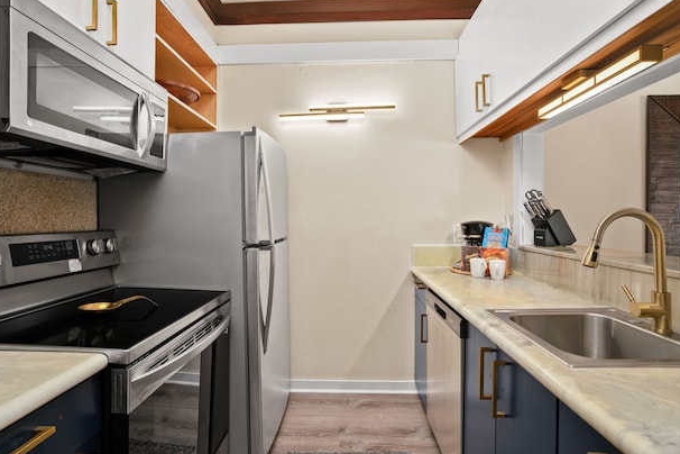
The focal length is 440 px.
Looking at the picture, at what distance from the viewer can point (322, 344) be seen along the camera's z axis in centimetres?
296

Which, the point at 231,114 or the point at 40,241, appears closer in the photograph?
the point at 40,241

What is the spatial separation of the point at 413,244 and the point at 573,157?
1.08 m

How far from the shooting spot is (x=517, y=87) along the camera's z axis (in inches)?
67.4

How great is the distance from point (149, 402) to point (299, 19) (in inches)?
101

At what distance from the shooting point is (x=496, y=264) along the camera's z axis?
226 cm

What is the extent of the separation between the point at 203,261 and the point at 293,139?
1.26 metres

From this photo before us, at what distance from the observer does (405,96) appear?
9.60ft

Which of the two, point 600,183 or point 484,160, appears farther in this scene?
point 484,160

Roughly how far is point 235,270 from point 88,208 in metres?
0.71

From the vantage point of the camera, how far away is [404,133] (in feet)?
9.61

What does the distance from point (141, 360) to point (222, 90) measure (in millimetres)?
2217

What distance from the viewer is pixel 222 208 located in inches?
77.6

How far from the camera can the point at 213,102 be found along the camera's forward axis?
9.66 feet

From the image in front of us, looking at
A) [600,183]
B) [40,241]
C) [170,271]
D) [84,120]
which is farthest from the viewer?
[600,183]

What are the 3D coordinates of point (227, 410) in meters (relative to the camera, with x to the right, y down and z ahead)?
(-0.49, 0.80, 1.92)

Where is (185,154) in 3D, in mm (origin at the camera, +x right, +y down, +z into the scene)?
(-694, -326, 1990)

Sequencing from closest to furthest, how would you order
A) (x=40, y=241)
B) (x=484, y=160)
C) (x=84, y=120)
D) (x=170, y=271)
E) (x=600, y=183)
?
(x=84, y=120), (x=40, y=241), (x=170, y=271), (x=600, y=183), (x=484, y=160)

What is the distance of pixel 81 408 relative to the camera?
102 centimetres

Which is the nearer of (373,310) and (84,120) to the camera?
(84,120)

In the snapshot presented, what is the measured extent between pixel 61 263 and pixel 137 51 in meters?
0.85

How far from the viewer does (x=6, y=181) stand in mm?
1532

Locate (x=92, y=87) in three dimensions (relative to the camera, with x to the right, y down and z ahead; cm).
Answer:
(-76, -43, 136)
